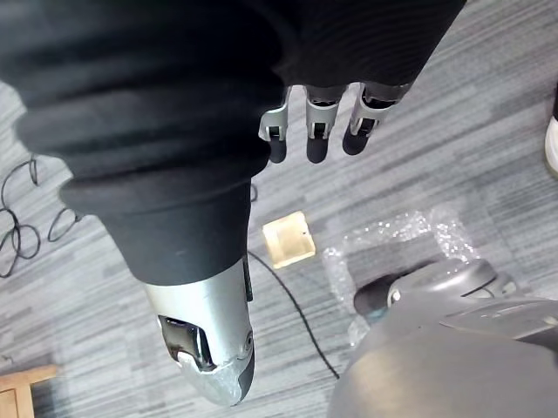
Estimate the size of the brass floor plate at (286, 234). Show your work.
Actual size ≈ 11.4 cm
Endpoints: (281, 218), (296, 261)
Size in pixels = sqrt((296 - 281)^2 + (261 - 218)^2) = 46 px
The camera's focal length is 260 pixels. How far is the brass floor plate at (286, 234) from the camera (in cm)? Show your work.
Depth = focal length * actual size / size in pixels = 260 * 11.4 / 46 = 64.4 cm
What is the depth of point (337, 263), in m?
0.591
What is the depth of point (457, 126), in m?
0.551
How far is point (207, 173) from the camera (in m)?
0.054
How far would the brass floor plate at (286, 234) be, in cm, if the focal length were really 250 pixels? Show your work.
Depth = focal length * actual size / size in pixels = 250 * 11.4 / 46 = 62.0 cm
